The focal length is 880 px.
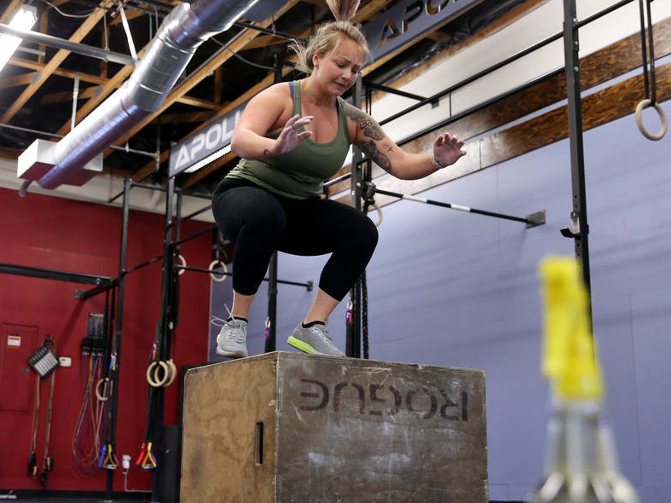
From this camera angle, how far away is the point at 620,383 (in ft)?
16.7

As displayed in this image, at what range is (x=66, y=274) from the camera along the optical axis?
8146 millimetres

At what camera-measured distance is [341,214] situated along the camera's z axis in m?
2.79

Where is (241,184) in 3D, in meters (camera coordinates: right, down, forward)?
(-0.29, -0.21, 2.74)

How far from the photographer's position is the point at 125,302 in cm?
923

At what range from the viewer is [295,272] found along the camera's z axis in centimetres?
854

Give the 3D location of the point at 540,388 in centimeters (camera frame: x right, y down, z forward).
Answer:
(130, 87, 561)

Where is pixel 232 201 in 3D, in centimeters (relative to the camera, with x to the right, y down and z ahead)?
(-31, -15, 262)

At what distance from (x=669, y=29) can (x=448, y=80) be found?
6.50 feet

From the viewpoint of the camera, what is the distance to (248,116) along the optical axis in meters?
2.59

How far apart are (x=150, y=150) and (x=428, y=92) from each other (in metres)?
3.36

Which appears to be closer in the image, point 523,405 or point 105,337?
point 523,405

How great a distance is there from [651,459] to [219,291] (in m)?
5.76

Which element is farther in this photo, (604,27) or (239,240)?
(604,27)

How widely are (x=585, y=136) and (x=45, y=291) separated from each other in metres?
5.68

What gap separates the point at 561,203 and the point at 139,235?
207 inches

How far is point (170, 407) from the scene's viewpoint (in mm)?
9077

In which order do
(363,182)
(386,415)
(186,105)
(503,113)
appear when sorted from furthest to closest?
(186,105), (503,113), (363,182), (386,415)

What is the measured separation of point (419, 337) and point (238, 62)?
9.56ft

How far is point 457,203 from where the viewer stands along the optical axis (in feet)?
21.4

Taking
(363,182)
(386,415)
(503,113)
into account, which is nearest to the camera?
(386,415)

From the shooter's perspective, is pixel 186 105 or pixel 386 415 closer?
pixel 386 415

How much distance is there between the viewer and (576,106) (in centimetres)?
372
